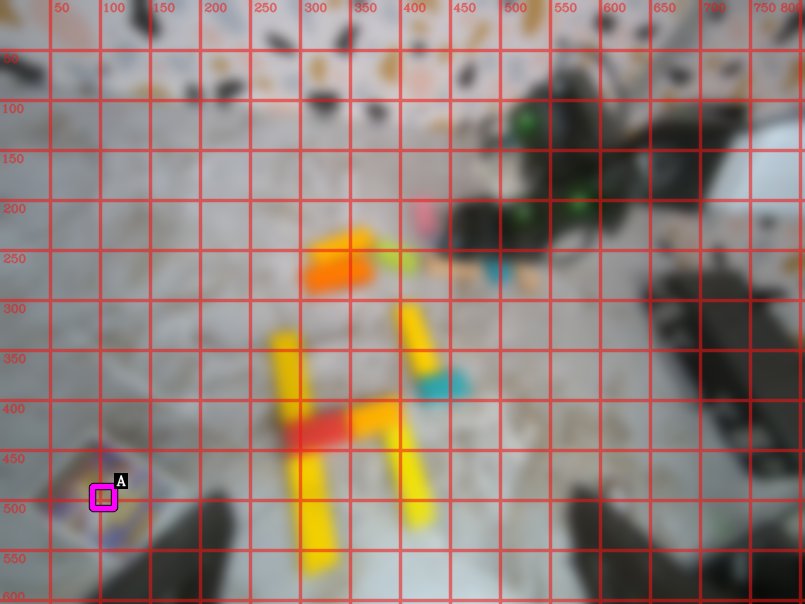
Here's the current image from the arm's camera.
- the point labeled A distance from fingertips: 29.5 cm
